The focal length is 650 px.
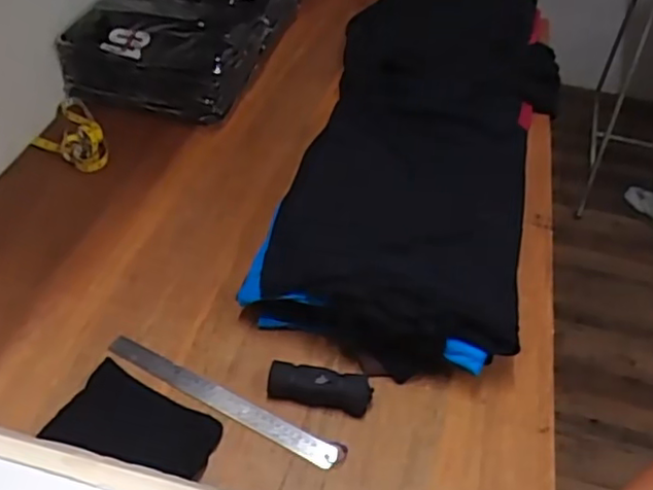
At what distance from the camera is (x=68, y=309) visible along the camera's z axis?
2.943ft

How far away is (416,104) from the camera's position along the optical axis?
43.45 inches

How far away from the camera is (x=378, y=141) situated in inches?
46.32

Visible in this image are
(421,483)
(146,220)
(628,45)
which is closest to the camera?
(421,483)

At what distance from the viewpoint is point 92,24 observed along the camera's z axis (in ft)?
3.795

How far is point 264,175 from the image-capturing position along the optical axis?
45.05 inches

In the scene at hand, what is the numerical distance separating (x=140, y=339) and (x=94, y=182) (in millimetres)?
323

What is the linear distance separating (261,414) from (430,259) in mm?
301

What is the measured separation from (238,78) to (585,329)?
1327 mm

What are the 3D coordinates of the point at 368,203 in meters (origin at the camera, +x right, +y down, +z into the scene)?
(0.084, -0.084, 1.317)

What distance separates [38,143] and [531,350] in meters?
0.874

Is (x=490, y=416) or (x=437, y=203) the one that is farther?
(x=437, y=203)

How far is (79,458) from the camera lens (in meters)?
0.568

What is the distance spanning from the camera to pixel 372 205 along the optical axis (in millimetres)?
1322

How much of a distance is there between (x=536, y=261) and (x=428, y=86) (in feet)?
1.246

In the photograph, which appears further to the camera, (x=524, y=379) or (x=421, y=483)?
(x=524, y=379)

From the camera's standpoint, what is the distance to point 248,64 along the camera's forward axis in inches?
48.16

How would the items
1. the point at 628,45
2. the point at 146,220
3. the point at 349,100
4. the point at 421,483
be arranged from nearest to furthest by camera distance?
1. the point at 421,483
2. the point at 146,220
3. the point at 349,100
4. the point at 628,45

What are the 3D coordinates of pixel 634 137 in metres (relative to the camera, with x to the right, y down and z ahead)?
(1.175, -0.410, 2.495)

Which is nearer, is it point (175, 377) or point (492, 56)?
point (175, 377)

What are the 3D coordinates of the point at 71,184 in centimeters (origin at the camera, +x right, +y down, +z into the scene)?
(-41.0, -9.7, 105.4)

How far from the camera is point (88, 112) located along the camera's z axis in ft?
3.894

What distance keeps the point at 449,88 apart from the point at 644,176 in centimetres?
174.6
